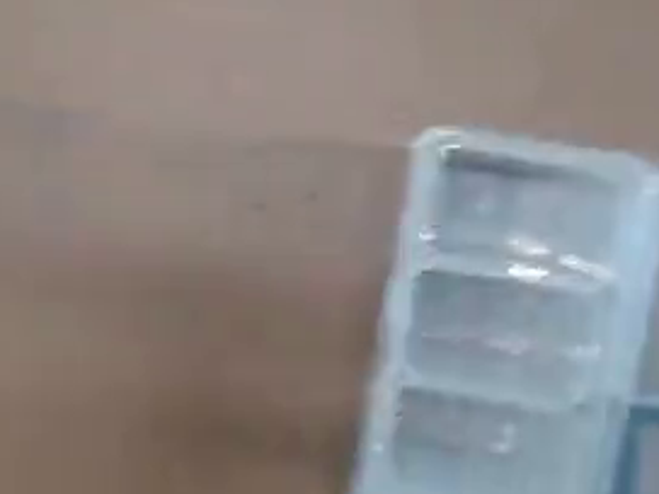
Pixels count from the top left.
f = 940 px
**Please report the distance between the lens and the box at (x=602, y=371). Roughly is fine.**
46 centimetres

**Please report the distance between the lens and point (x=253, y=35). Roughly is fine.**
52 centimetres

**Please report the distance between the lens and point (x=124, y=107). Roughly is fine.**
52 centimetres

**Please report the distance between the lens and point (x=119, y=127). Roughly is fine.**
52 centimetres

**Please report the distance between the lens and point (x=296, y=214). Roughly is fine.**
53 centimetres

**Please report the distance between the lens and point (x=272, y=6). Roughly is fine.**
52 centimetres

